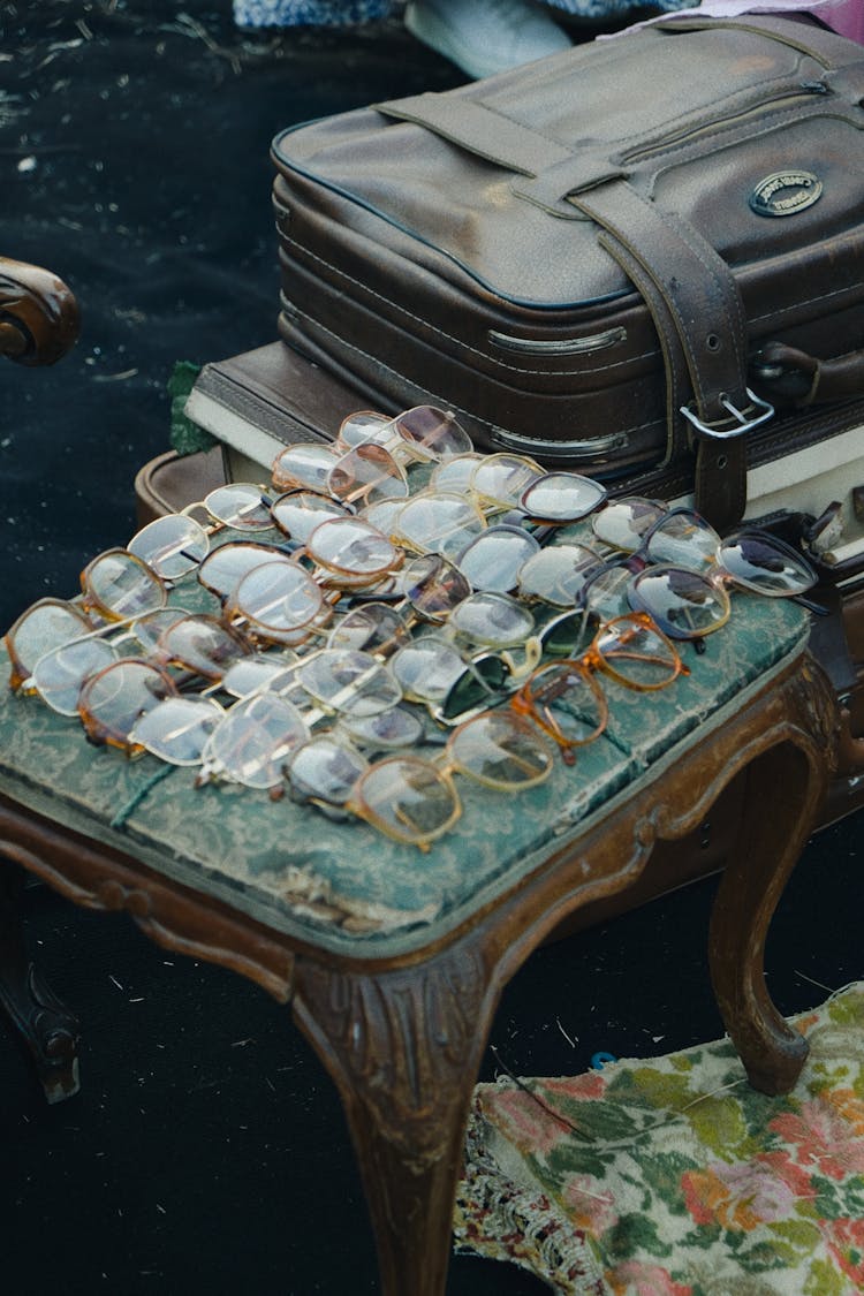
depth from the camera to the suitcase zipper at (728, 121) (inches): 77.1
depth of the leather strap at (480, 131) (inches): 77.8
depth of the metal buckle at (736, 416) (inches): 73.3
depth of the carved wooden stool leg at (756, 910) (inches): 68.7
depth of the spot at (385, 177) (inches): 77.1
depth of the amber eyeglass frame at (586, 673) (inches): 58.5
